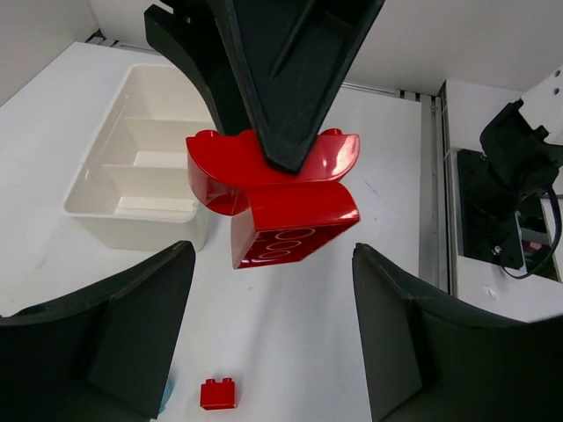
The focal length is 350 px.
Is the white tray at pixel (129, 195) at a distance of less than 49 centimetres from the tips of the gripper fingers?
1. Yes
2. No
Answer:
1
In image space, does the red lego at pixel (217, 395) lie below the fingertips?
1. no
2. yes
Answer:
2
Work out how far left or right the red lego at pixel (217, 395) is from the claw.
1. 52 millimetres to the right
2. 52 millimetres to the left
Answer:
2
